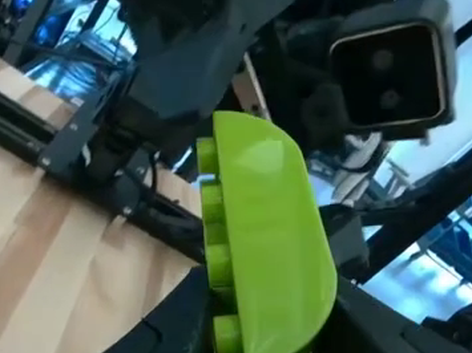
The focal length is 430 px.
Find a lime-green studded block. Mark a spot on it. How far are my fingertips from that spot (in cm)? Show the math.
Where the fingertips would meet: at (266, 289), depth ≈ 11.0 cm
Lime-green studded block: at (269, 258), depth ≈ 8.5 cm
Forward = object depth − fingertip depth = 8.5 − 11.0 = -2.5 cm
Right of the fingertips ≈ -0.2 cm
Down from the fingertips ≈ -1.0 cm
Straight-line distance = √(forward² + right² + down²) = √((-2.5)² + (-0.2)² + (-1.0)²) = 2.7 cm
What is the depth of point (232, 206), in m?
0.090
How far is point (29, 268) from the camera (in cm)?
39.9
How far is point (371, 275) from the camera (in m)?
0.595
